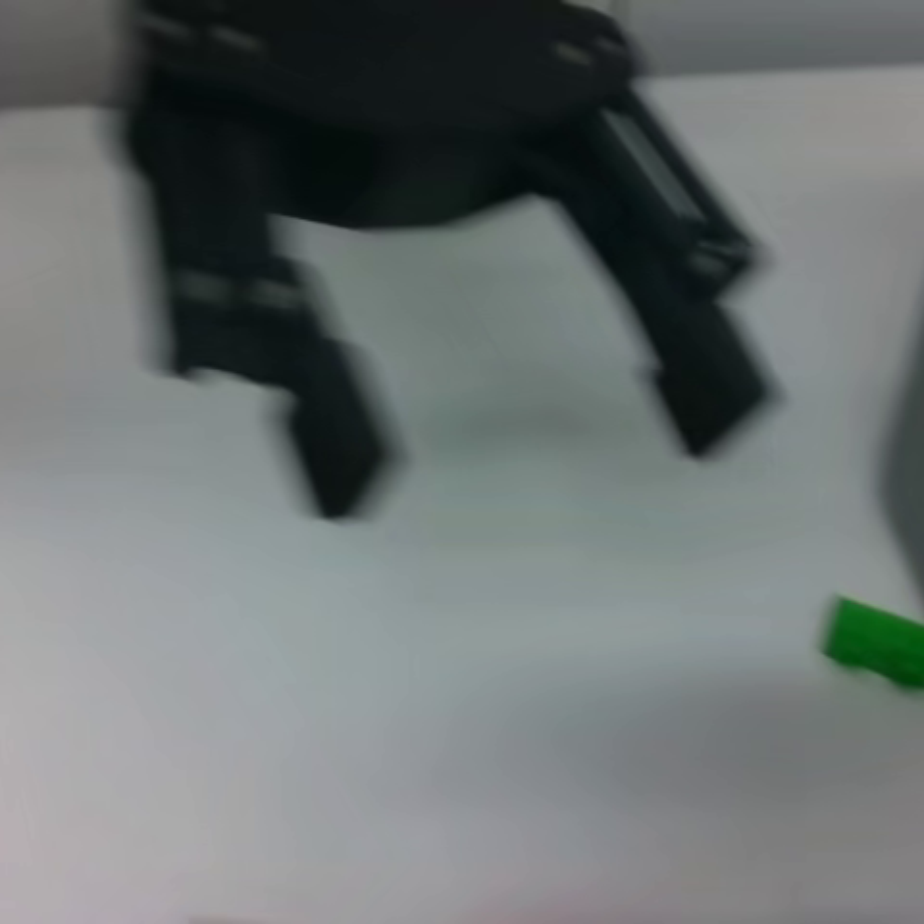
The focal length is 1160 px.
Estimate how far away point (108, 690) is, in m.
0.32
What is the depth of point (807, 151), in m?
0.52
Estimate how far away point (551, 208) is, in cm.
48.4
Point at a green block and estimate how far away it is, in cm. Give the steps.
Location: (886, 641)
Edge pixels: (878, 675), (899, 617)
Apparent size = sqrt((899 - 878)**2 + (675 - 617)**2) = 62 px
Physical size ~ 1.7 cm
Depth = focal length * physical size / apparent size = 1160 * 1.7 / 62 = 31.8 cm
